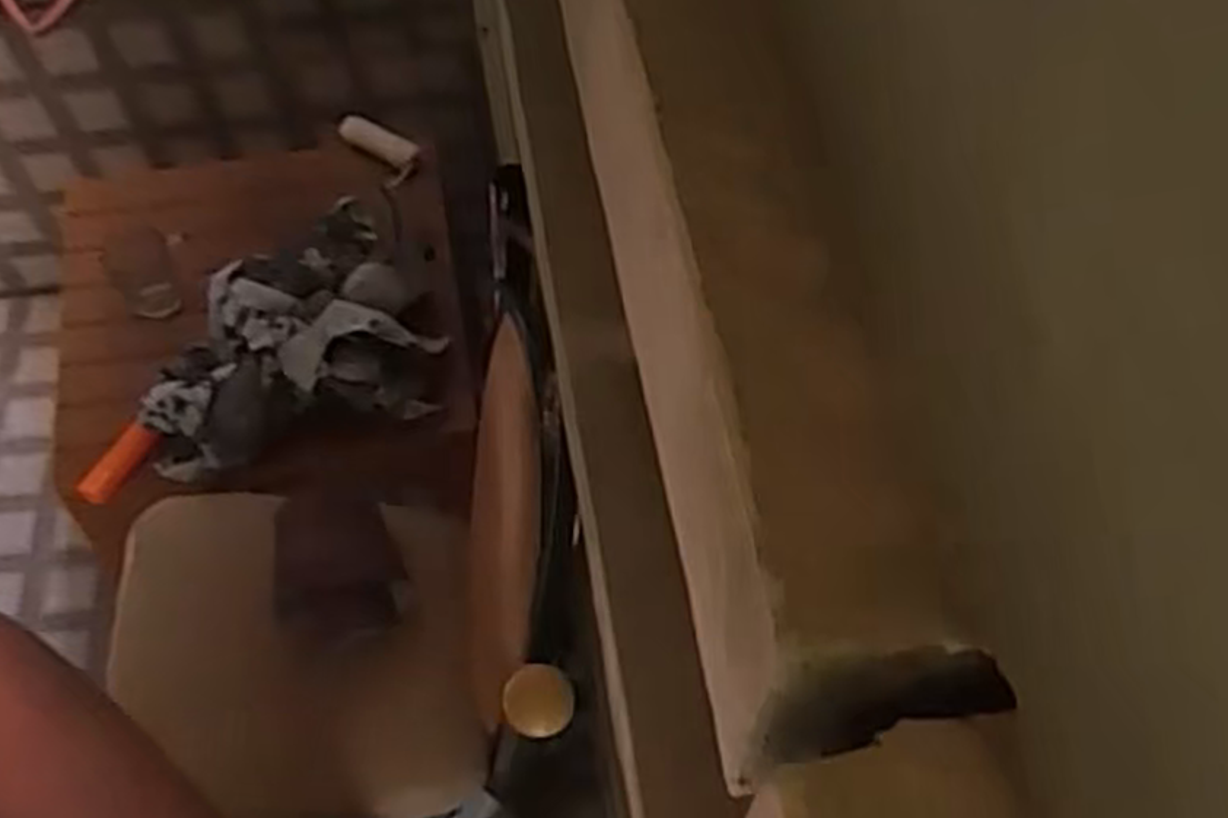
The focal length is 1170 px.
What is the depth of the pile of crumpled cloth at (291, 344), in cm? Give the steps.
Edges: (138, 411), (433, 311)
Actual span ≈ 33.6 cm
Apparent span = √((433 - 138)² + (411 - 311)²) = 311 px
Depth = focal length × actual span / apparent span = 1170 × 33.6 / 311 = 126.4 cm
